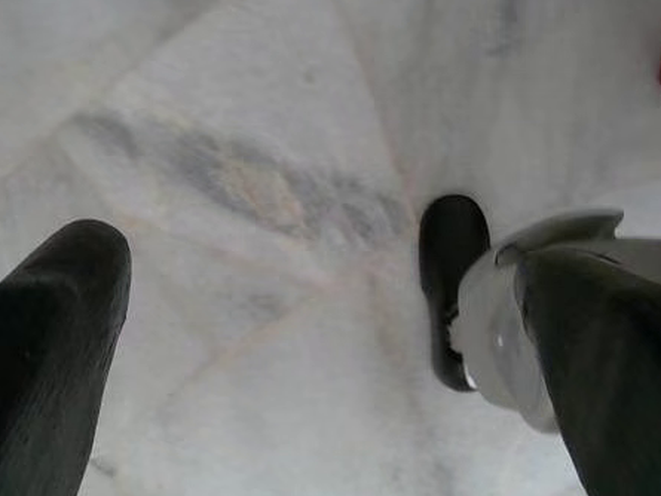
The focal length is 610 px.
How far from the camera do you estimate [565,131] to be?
616mm

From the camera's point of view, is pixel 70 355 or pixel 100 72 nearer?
pixel 70 355

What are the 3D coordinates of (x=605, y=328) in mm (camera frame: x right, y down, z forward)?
(35, 10, 81)

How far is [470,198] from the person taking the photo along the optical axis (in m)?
0.62

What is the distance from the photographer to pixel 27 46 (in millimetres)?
646

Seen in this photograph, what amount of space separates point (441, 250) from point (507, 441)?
0.21 m

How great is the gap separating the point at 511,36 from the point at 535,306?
0.58 metres

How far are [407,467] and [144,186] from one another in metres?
0.40

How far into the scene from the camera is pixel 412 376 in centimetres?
63.0

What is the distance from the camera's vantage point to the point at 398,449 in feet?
2.08

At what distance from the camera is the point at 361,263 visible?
0.63 metres

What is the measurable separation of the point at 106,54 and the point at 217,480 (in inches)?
18.75

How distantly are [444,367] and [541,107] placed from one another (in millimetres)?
276

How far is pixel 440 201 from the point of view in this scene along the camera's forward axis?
0.62m

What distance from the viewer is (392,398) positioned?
24.89 inches

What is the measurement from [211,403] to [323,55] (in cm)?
38.4

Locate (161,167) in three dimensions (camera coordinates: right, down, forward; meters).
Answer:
(-0.183, -0.087, 0.638)

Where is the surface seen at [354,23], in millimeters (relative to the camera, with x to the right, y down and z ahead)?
(24, -233, 624)

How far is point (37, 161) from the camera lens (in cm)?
64.6

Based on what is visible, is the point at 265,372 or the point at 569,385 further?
the point at 265,372
